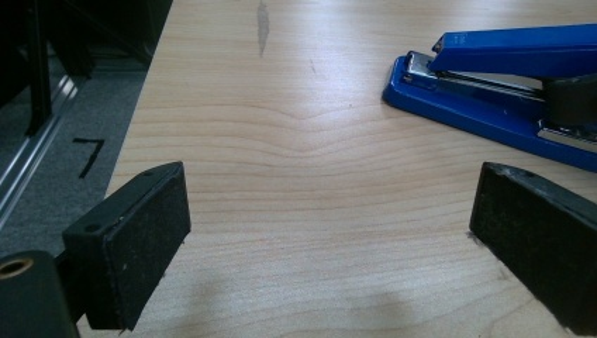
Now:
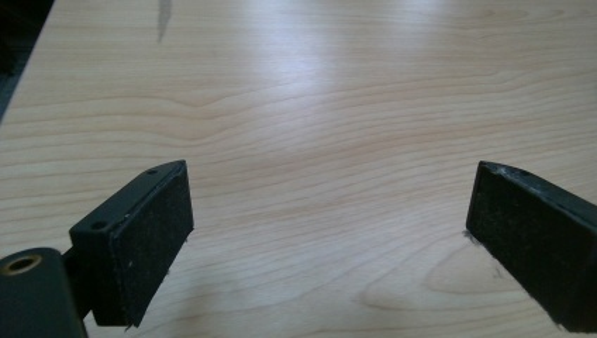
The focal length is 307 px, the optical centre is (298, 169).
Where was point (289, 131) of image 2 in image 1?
[392, 151]
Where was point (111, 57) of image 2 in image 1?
[219, 67]
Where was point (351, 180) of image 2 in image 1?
[461, 207]
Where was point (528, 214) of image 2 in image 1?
on the gripper
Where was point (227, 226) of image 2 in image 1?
[340, 240]
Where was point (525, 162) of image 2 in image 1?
out of view
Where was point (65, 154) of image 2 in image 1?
[185, 155]
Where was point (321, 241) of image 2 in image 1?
[437, 267]
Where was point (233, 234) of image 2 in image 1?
[347, 250]
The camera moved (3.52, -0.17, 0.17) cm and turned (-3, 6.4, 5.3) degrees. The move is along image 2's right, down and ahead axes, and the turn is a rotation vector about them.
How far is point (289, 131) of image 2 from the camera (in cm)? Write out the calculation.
In image 1: (392, 151)
Lens distortion: small
Without the rotation = (392, 151) rotated by (3, -6.4, -5.3) degrees = (353, 129)
Parallax in x = 353 - 289 = 64 px
Pixels from centre = 353 - 298 = 55 px
Depth = (focal length × move right - pixels from centre × move ahead) / parallax = (307 × 3.52 - 55 × 0.17) / 64 = (1080.64 - 9.35) / 64 = 1071.29 / 64 = 16.7 cm
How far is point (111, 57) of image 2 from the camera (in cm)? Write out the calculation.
In image 1: (219, 67)
Lens distortion: small
Without the rotation = (219, 67) rotated by (3, -6.4, -5.3) degrees = (169, 54)
Parallax in x = 169 - 111 = 58 px
Pixels from centre = 169 - 298 = -129 px
Depth = (focal length × move right - pixels from centre × move ahead) / parallax = (307 × 3.52 - (-129) × 0.17) / 58 = (1080.64 - (-21.93)) / 58 = 1102.57 / 58 = 19.0 cm
